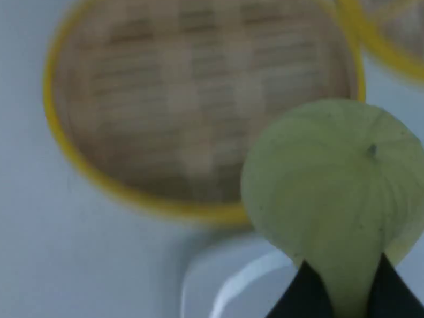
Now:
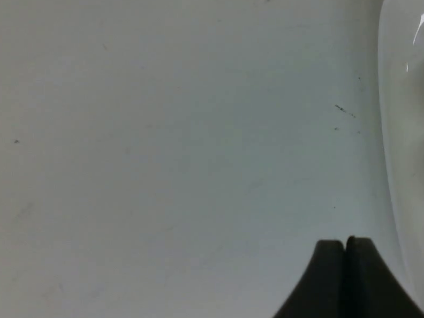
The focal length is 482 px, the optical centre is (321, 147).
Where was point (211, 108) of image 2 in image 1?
out of view
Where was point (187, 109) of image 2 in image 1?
out of view
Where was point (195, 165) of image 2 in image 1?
out of view
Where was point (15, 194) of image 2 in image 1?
out of view
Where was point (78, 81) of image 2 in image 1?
out of view
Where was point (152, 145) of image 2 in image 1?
out of view
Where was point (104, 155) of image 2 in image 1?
out of view
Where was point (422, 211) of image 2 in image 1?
out of view
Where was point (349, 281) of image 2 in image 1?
on the gripper
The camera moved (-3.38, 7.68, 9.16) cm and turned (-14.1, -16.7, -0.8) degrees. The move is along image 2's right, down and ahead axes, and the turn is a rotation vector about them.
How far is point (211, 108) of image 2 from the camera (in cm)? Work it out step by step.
Same point in image 1: out of view, so can't triangulate
Depth: about 31.5 cm
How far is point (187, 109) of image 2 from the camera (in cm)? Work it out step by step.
Same point in image 1: out of view, so can't triangulate
Depth: about 31.7 cm
